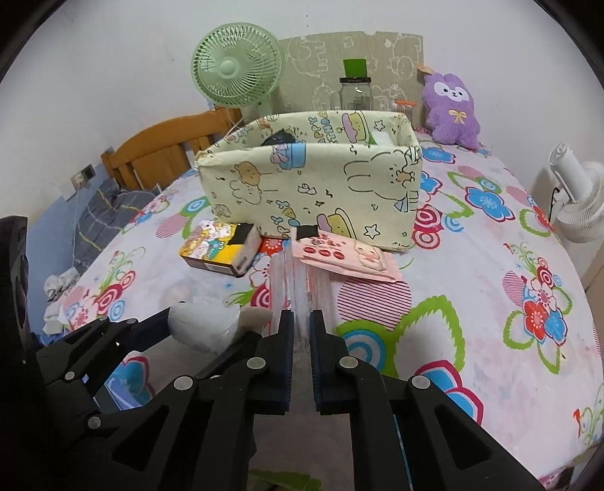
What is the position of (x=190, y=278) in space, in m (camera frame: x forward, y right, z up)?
(0.216, -0.111, -0.020)

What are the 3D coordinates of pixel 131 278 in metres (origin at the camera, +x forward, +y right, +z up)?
(0.232, -0.209, -0.025)

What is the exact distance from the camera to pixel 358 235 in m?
0.193

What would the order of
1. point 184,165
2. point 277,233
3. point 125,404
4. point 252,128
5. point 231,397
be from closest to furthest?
point 231,397
point 125,404
point 277,233
point 252,128
point 184,165

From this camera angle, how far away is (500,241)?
0.182 m

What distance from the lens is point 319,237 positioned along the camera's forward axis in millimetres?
178

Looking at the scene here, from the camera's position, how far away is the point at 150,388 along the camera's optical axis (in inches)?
5.22

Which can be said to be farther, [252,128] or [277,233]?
[252,128]

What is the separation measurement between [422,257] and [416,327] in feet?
0.238

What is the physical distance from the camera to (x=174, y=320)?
0.429ft

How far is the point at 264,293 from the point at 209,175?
0.116 m

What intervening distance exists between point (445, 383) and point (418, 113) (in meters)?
0.642

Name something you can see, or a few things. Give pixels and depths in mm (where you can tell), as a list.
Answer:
- clear plastic pack (298, 280)
- pink tissue packet (349, 259): 168 mm

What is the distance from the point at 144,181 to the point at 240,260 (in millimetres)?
1109

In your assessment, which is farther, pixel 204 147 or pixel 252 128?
pixel 204 147

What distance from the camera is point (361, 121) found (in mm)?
243

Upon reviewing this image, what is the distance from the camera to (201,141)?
705 mm

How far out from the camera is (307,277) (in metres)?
0.155
